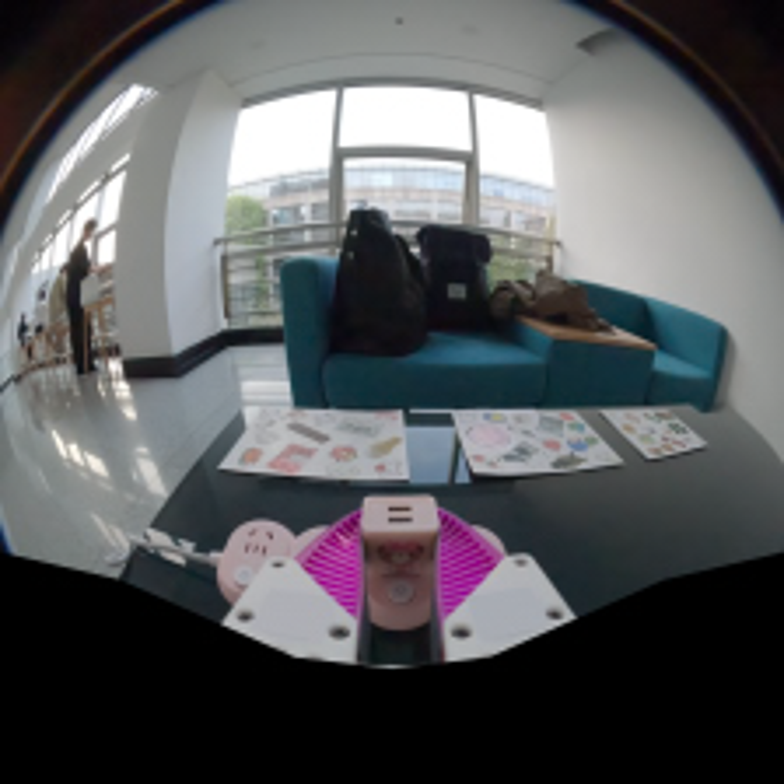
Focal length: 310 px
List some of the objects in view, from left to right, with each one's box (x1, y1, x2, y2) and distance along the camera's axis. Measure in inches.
- sticker sheet: [220, 406, 410, 480], 14.5 in
- teal sofa: [280, 256, 724, 410], 29.1 in
- black backpack: [332, 210, 427, 357], 28.0 in
- black backpack: [416, 224, 494, 329], 41.6 in
- sticker sheet: [452, 410, 623, 476], 14.4 in
- brown bag: [490, 270, 612, 332], 30.7 in

